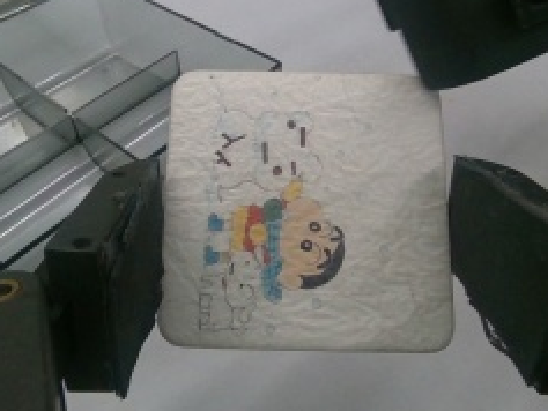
Operator: Could a parallel gripper set to 12 centimetres close around the white square coaster at 306,238?
Robot: Yes.
Operator: From where this photo was taken, how far away is the white square coaster at 306,238? Give it in centimetres. Digits only.
Robot: 9.0
